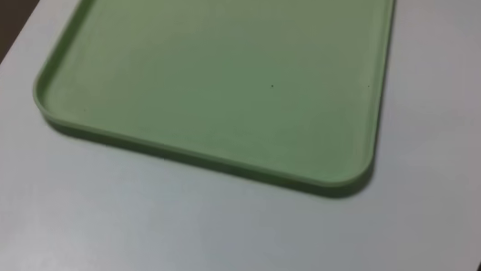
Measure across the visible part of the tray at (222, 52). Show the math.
Actual size: about 27.5 cm
Opposite edges: (63, 32), (385, 76)
Size in pixels = sqrt((385 - 63)^2 + (76 - 32)^2) = 325 px
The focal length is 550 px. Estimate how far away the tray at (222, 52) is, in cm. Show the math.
Depth = focal length * actual size / size in pixels = 550 * 27.5 / 325 = 46.5 cm
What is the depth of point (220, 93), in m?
0.46
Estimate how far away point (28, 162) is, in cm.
41.3
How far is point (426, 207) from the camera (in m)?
0.41
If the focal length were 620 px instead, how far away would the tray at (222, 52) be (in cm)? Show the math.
Depth = focal length * actual size / size in pixels = 620 * 27.5 / 325 = 52.5 cm
